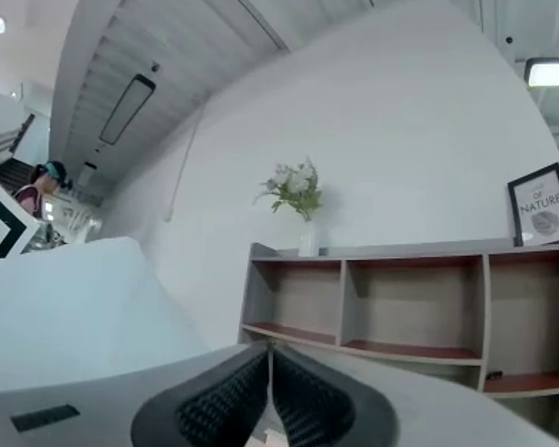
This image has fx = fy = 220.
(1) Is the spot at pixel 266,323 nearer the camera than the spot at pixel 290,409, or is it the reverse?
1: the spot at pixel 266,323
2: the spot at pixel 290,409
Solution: 2
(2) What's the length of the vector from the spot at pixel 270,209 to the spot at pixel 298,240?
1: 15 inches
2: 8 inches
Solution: 2
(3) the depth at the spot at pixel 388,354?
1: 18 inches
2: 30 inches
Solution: 1
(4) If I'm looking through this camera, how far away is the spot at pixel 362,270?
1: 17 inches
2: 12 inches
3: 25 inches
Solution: 3
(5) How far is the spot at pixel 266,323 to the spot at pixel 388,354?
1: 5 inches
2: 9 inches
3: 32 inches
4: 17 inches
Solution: 4
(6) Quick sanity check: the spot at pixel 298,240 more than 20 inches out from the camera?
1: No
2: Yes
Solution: 2
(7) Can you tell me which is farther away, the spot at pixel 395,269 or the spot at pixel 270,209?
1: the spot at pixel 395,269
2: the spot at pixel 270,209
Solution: 2
